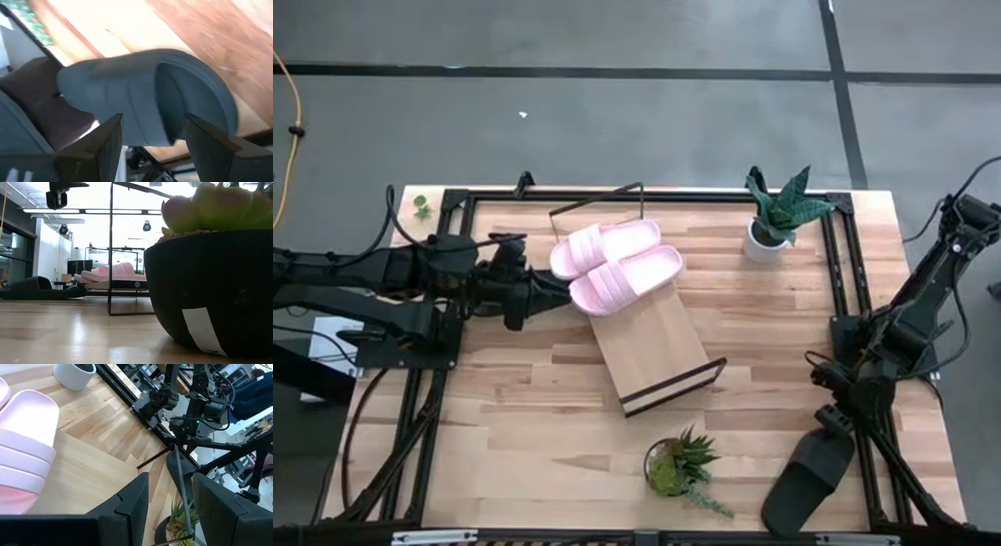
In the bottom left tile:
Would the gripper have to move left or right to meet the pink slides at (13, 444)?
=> left
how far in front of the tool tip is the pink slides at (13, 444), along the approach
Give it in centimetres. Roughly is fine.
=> about 12 cm
